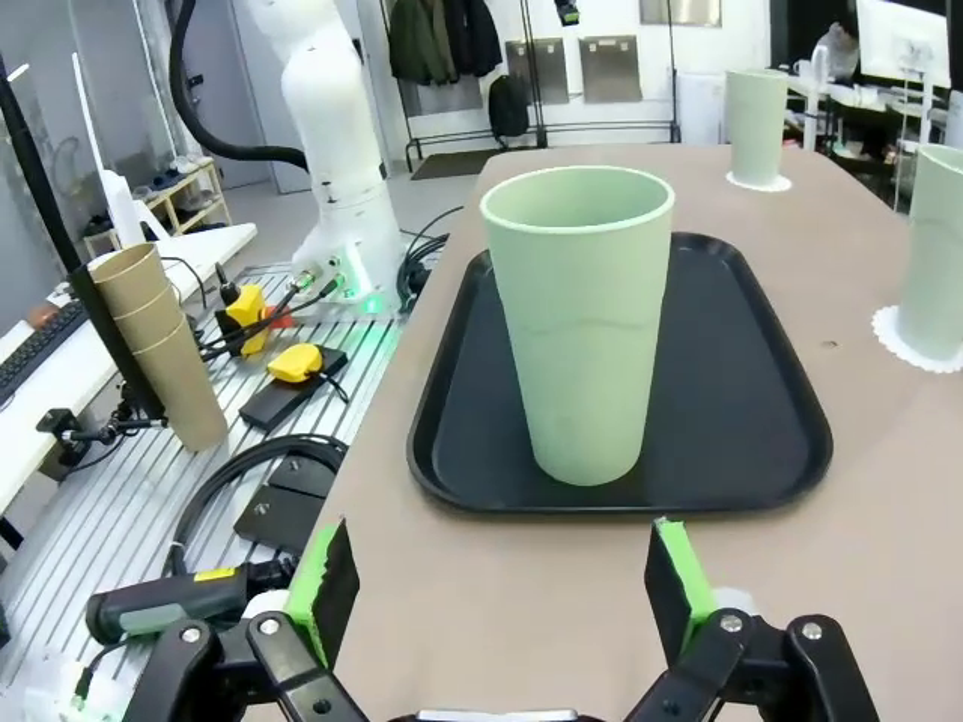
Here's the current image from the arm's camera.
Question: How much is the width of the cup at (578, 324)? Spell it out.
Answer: seven centimetres

